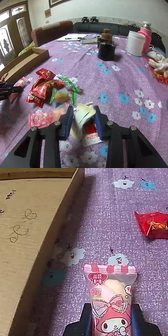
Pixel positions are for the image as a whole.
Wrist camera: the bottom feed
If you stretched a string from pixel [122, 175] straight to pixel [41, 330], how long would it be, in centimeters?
21.7
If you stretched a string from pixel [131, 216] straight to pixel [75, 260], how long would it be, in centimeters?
7.8
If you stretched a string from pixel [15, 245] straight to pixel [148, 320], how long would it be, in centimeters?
14.0
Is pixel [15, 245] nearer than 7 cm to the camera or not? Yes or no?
no
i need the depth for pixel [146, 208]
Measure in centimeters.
18.8
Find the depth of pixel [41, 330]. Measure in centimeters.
12.2
